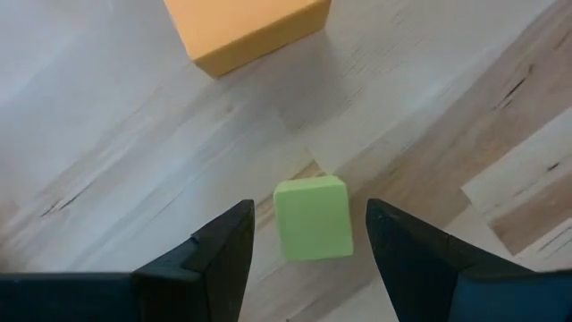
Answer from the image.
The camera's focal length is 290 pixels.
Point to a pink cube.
no pink cube visible
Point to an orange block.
(x=246, y=26)
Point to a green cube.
(x=311, y=217)
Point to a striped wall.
not visible
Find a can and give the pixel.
no can in this image
